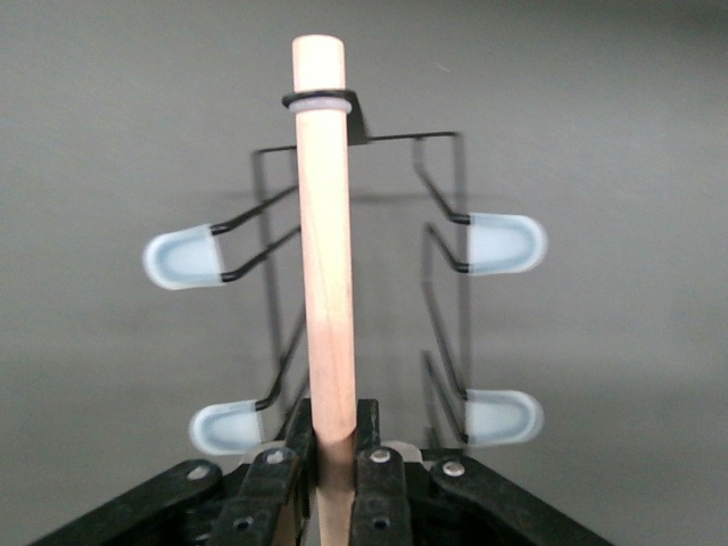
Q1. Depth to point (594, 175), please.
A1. around 15.7 inches

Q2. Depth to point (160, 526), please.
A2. around 3.8 inches

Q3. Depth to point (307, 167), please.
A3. around 4.8 inches

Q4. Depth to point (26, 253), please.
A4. around 14.0 inches

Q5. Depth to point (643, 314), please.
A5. around 16.2 inches

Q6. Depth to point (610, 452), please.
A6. around 16.5 inches

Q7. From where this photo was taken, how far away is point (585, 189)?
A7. around 15.7 inches

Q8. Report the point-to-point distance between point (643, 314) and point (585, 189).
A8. around 5.2 inches

